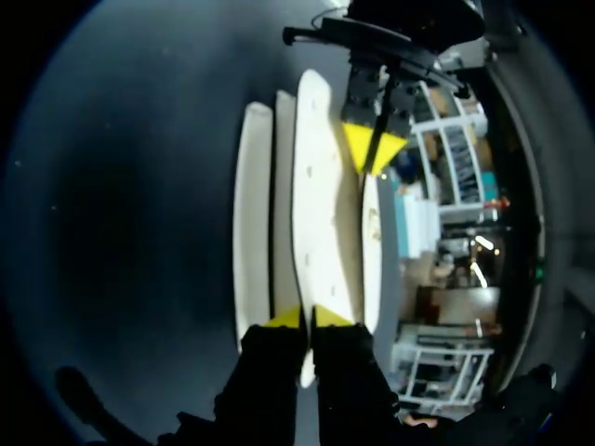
The surface at (182, 82) and the surface at (378, 237): which one is nearer to the camera?
[A] the surface at (182, 82)
[B] the surface at (378, 237)
[A]
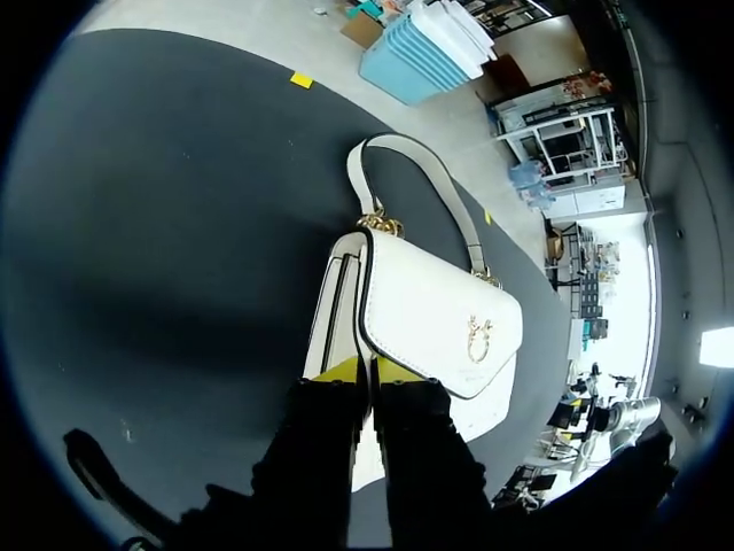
The surface at (193, 348) and the surface at (296, 201): which one is nearer to the camera?
[A] the surface at (296, 201)
[B] the surface at (193, 348)
[B]
